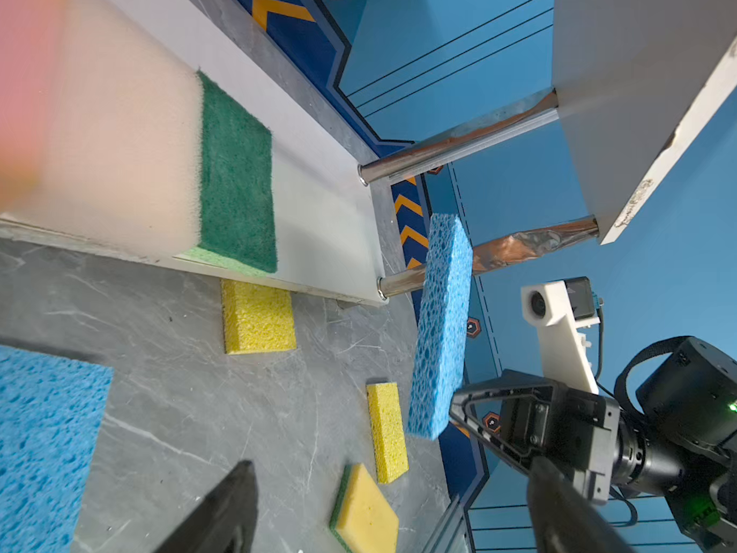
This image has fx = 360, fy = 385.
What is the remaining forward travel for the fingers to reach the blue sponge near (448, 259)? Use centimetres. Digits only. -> 13.2
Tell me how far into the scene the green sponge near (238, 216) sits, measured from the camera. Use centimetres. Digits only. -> 23.9
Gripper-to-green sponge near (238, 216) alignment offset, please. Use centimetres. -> left 10.1; up 1.3
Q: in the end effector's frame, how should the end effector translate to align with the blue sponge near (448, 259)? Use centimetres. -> right 3.4; up 0.0
